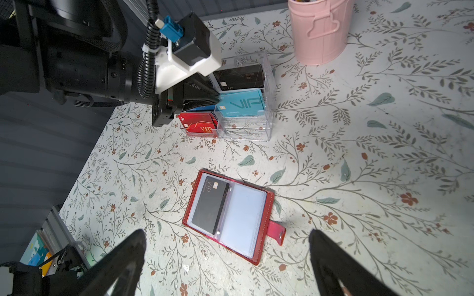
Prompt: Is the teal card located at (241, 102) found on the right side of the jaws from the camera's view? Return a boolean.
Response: True

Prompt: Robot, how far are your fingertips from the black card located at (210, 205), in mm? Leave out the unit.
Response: 222

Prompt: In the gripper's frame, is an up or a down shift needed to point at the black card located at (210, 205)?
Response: down

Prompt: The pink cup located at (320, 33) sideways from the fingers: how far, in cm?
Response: right: 14.6

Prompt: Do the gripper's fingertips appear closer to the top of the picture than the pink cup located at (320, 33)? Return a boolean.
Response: False

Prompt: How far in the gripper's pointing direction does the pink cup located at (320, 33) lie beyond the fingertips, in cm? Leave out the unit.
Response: 23.8

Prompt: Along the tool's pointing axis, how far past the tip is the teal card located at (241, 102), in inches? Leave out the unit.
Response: 9.0

